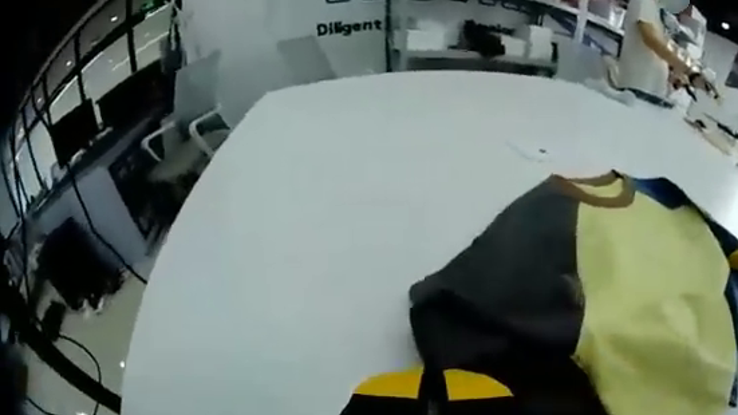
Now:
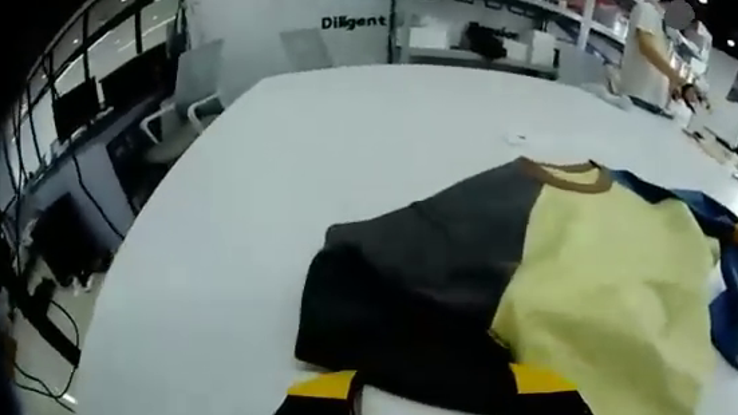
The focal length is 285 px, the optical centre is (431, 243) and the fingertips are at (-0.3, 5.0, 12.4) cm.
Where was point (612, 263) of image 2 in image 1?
[647, 278]
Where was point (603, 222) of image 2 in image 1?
[635, 237]
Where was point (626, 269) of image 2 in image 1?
[663, 284]
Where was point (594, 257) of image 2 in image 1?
[631, 275]
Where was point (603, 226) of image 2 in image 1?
[636, 241]
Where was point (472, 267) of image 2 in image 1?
[549, 297]
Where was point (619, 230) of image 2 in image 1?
[648, 244]
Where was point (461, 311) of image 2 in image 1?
[551, 341]
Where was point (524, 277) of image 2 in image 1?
[592, 302]
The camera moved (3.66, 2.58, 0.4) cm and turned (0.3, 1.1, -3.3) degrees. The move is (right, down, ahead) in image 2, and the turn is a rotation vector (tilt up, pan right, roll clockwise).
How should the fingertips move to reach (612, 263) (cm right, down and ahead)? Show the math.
Same point in image 1: (647, 278)
Lens distortion: too large to triangulate
Estimated depth: about 18.5 cm
Right of the camera: about 13.8 cm
Down from the camera: about 1.5 cm
Offset = (right, down, depth) - fingertips = (13.8, 1.5, 18.5) - (-0.3, 5.0, 12.4) = (14.1, -3.5, 6.1) cm
Between the fingers? no
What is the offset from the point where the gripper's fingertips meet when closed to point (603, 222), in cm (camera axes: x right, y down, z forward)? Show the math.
Same point in image 1: (635, 237)
Lens distortion: too large to triangulate
Estimated depth: about 22.6 cm
Right of the camera: about 15.8 cm
Down from the camera: about -1.9 cm
Offset = (right, down, depth) - fingertips = (15.8, -1.9, 22.6) - (-0.3, 5.0, 12.4) = (16.1, -6.9, 10.2) cm
Between the fingers? no
